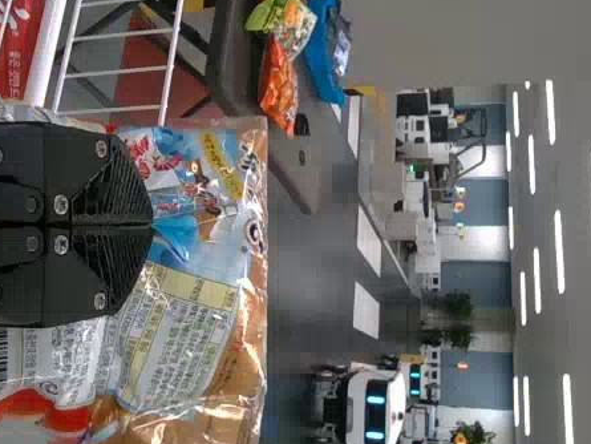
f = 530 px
Prompt: Need depth of the spot at pixel 268,434 from the camera. Give it in cm. Round it. Spell it out.
Response: three hundred thirty-three centimetres

Prompt: Calculate the distance from the spot at pixel 327,109 to the spot at pixel 352,391. Give it in cm. Round it. Spell it out.
Response: two hundred seventy-one centimetres

Prompt: The spot at pixel 32,21 — depth in cm? Round it. Spell it out.
Response: thirty-six centimetres

